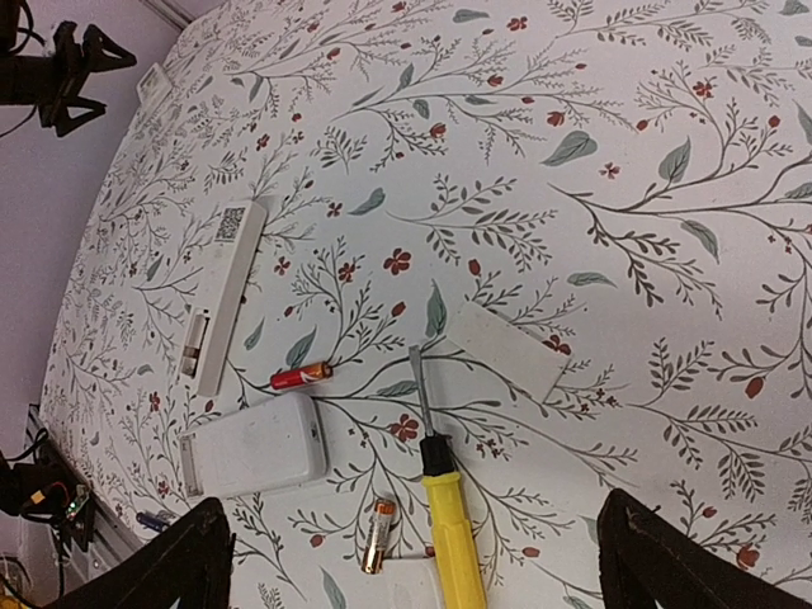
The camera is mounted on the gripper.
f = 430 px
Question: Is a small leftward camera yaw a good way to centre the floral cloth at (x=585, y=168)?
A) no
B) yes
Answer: A

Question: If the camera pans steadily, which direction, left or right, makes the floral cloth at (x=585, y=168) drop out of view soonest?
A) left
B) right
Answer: A

